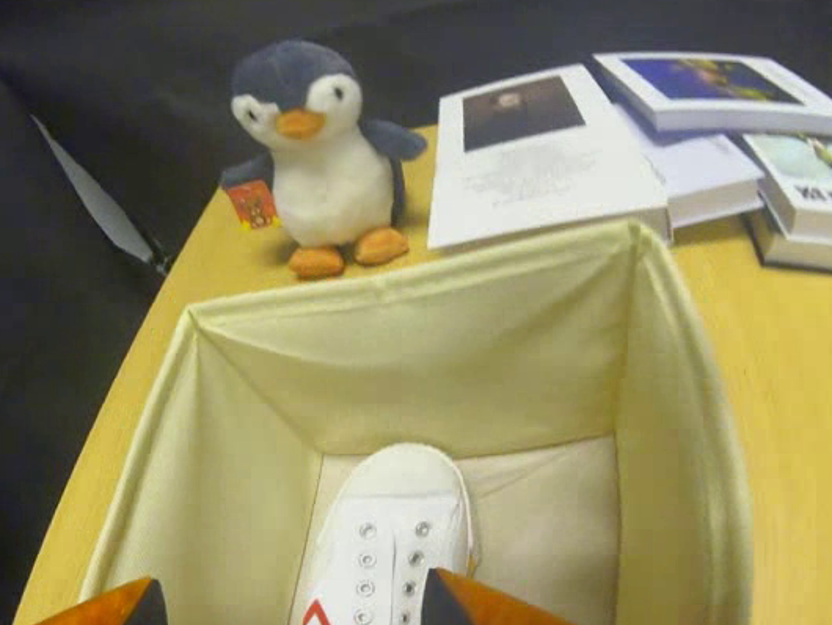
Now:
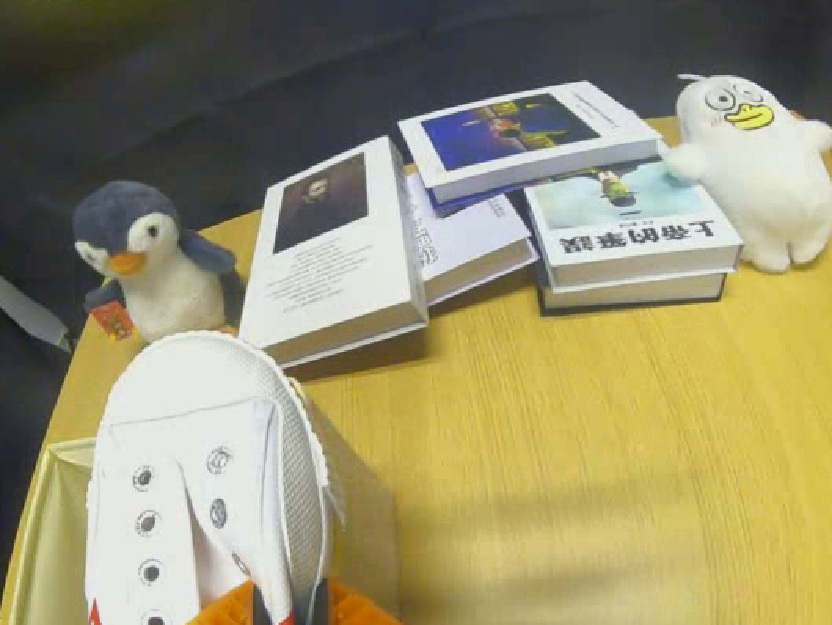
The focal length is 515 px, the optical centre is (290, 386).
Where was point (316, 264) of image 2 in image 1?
[530, 162]
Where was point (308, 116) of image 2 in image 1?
[475, 46]
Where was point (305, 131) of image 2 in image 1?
[475, 56]
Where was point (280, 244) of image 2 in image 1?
[471, 144]
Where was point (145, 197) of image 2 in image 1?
[329, 58]
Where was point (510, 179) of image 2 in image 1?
[731, 123]
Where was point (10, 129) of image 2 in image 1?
[138, 19]
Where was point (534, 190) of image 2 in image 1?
[753, 139]
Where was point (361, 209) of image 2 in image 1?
[577, 119]
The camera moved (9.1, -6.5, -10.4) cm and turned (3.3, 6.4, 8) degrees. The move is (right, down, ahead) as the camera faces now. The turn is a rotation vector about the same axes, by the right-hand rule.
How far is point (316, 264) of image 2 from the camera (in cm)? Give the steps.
Same point in image 1: (530, 162)
Lens distortion: too large to triangulate
Depth ≈ 44.8 cm
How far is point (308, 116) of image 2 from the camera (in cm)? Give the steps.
Same point in image 1: (475, 46)
Lens distortion: too large to triangulate
Depth ≈ 64.0 cm
